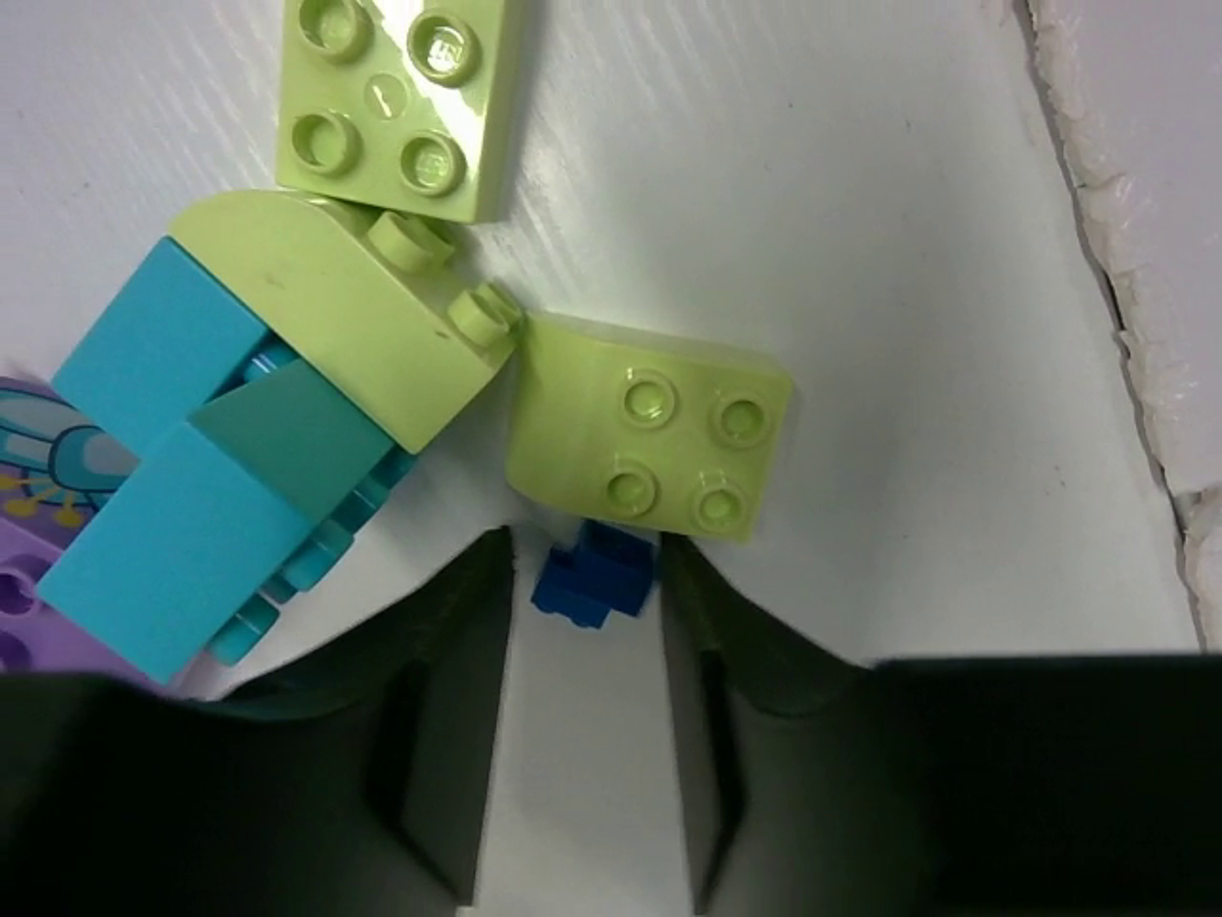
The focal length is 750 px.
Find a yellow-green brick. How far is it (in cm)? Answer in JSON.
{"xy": [638, 428], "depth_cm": 12.7}
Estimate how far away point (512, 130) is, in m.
0.130
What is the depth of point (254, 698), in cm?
6.9
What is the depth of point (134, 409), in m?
0.114
